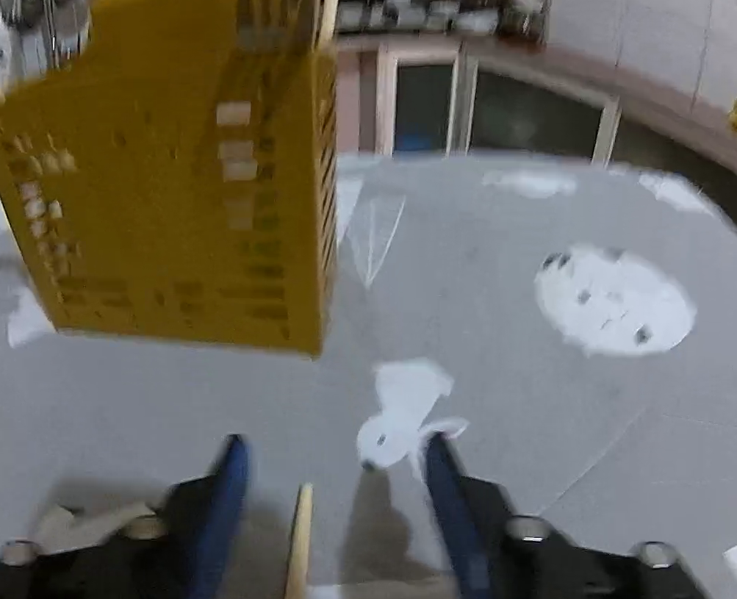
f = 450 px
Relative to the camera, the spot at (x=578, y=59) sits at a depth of 120.9 cm.
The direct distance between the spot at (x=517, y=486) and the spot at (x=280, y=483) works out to 8.7 cm.
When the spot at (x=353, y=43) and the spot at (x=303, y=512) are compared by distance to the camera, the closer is the spot at (x=303, y=512).
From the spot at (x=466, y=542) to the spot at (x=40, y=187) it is 19.9 cm.
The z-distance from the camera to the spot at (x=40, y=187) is 15.2 cm.
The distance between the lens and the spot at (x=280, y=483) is 14.9 cm.
